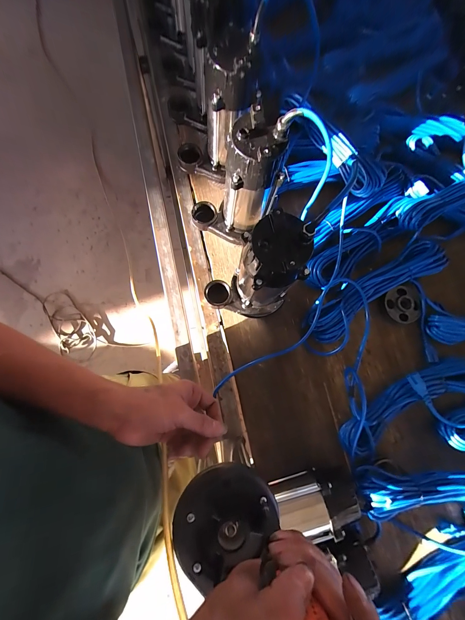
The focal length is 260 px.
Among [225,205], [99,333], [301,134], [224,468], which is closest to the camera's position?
[224,468]

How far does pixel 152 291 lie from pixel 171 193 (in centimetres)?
57.7

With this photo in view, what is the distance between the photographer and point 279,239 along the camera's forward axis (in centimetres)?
34.0

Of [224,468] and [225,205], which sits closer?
[224,468]

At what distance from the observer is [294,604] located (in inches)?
6.03

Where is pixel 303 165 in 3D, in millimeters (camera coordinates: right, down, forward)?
(174, -352, 628)

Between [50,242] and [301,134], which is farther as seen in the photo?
[50,242]

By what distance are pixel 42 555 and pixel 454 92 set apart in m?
1.33

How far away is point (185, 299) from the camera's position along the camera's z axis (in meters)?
1.34

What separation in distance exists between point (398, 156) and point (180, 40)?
2.074ft

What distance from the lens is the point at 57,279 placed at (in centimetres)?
137.2

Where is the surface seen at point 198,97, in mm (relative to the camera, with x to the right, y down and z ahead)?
(-84, -528, 639)

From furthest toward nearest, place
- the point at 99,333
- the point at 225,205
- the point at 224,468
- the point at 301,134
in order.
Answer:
the point at 99,333
the point at 301,134
the point at 225,205
the point at 224,468

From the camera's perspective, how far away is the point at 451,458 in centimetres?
55.7

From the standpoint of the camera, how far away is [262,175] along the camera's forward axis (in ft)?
1.30

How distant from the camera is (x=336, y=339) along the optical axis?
0.56m

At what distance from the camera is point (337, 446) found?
1.782ft

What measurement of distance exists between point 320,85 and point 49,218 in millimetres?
1426

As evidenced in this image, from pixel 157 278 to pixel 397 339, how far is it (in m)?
1.13

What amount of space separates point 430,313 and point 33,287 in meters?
1.73

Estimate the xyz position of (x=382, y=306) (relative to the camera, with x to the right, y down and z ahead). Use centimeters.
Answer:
(35.2, -0.9, 60.1)

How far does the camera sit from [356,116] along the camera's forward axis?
0.70 meters
